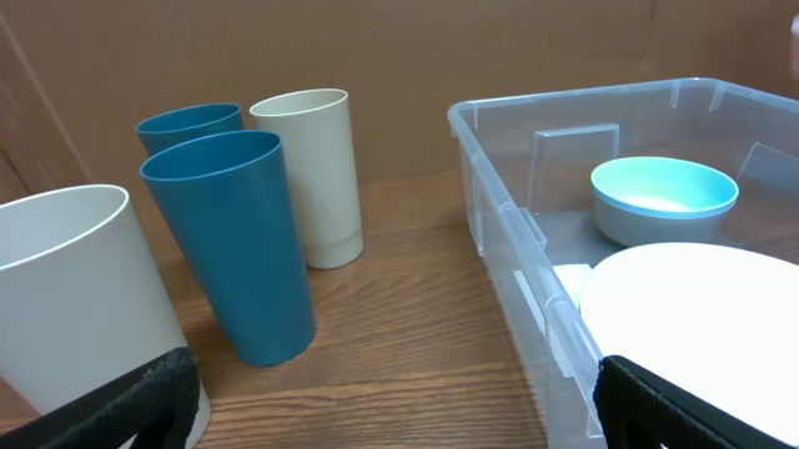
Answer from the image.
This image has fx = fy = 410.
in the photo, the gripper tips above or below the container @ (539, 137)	Below.
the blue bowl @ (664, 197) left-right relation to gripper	Right.
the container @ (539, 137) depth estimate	17.1 in.
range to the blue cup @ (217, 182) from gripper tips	7.2 in.
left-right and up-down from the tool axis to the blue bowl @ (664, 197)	10.8 in right, 3.4 in down.
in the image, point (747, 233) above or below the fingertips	Above.
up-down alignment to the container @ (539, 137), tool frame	1.3 in down.
